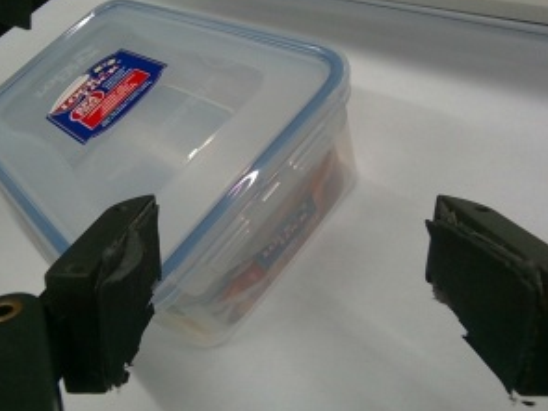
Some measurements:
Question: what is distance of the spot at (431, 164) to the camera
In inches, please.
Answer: 7.7 inches

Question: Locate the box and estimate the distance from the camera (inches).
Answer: (173, 132), 5.9 inches

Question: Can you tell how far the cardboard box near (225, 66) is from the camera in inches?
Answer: The camera can't see the cardboard box from here.

